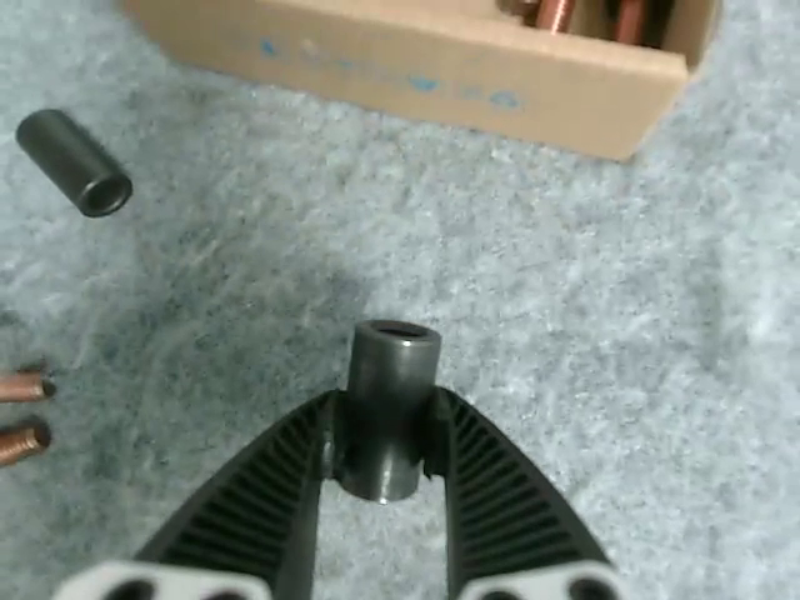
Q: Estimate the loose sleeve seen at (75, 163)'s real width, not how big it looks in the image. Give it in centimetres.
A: Looks like 1.8 centimetres.
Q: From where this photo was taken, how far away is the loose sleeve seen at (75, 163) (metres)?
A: The loose sleeve seen at (75, 163) sits about 0.175 metres away.
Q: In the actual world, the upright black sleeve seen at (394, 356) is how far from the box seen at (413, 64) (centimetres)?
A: 7.9 centimetres
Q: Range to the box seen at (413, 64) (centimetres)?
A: The box seen at (413, 64) sits about 14.6 centimetres away.
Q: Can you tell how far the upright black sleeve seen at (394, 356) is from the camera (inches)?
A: That's 4.5 inches.
